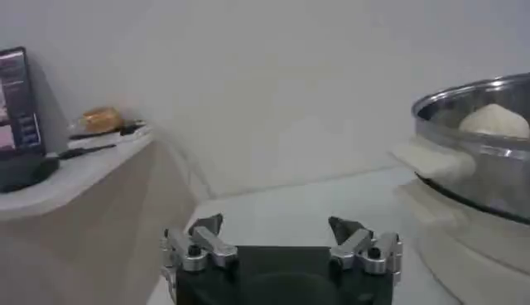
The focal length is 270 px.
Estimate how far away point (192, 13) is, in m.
0.589
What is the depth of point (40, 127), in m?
0.652
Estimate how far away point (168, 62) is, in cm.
62.7
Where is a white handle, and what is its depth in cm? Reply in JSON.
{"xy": [433, 160], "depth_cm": 26.3}
